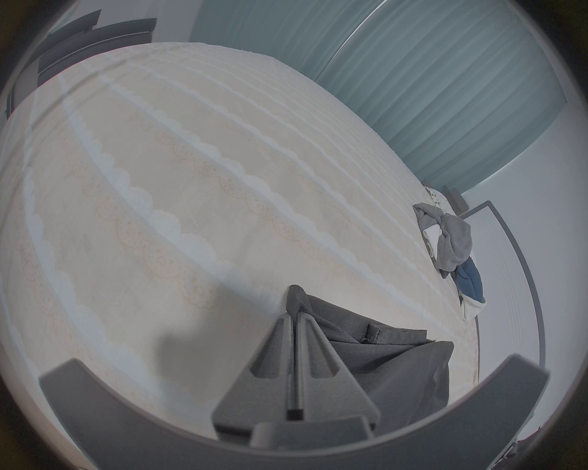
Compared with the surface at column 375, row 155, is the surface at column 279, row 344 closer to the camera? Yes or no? Yes.
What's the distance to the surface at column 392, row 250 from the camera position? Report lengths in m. 0.222 metres.
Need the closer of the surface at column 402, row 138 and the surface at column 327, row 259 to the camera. The surface at column 327, row 259.
